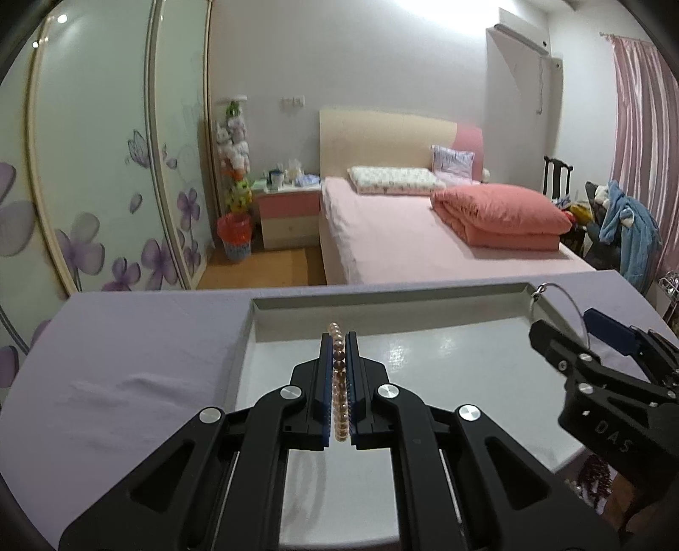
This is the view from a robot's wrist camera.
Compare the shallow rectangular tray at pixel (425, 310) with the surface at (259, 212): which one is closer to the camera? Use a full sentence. Of the two, the shallow rectangular tray at pixel (425, 310) and the surface at (259, 212), the one nearest the camera is the shallow rectangular tray at pixel (425, 310).
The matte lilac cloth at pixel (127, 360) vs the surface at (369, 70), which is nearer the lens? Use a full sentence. Weighing the matte lilac cloth at pixel (127, 360) against the surface at (369, 70) for camera distance, the nearer is the matte lilac cloth at pixel (127, 360).
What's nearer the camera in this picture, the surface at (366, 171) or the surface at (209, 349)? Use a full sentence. Looking at the surface at (366, 171) and the surface at (209, 349), what sits nearer the lens is the surface at (209, 349).
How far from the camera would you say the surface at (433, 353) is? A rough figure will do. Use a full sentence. The picture puts the surface at (433, 353) at a depth of 0.2 m.
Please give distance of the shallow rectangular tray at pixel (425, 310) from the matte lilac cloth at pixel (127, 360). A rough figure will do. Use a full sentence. The Euclidean distance from the shallow rectangular tray at pixel (425, 310) to the matte lilac cloth at pixel (127, 360) measures 0.3 m.
